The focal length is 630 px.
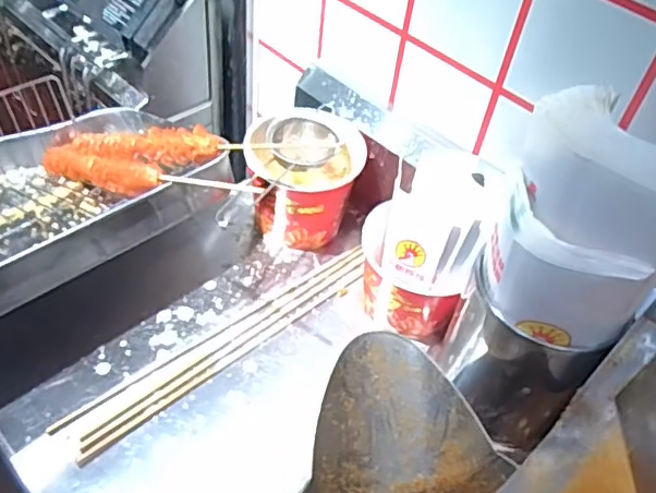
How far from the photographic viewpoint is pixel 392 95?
2.254ft

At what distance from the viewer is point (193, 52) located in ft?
2.677

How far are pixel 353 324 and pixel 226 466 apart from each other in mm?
187

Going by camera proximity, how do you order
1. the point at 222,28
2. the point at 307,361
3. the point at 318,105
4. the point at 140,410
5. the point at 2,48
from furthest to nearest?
1. the point at 2,48
2. the point at 222,28
3. the point at 318,105
4. the point at 307,361
5. the point at 140,410

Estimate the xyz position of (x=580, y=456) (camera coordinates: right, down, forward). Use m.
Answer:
(0.179, 0.148, 0.442)

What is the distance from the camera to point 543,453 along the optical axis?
0.444 m

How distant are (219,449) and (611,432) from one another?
336mm

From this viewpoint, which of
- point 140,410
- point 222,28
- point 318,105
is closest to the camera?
point 140,410

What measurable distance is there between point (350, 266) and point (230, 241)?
0.455 ft

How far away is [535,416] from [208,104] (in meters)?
0.591

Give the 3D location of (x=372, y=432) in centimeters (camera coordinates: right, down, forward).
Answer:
(3.7, 15.4, 51.8)

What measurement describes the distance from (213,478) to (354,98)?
424mm

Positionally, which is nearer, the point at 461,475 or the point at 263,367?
the point at 461,475

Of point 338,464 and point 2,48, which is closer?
point 338,464

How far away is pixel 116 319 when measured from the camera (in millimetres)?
804

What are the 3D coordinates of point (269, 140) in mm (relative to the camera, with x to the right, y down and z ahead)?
(-63, -114, 673)

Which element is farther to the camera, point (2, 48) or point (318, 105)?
point (2, 48)

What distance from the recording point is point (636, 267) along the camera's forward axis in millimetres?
395

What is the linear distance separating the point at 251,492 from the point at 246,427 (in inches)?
2.45

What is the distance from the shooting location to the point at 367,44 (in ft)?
2.258

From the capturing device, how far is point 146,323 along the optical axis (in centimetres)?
61.9

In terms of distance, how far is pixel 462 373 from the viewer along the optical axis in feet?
1.851

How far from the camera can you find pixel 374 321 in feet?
2.159
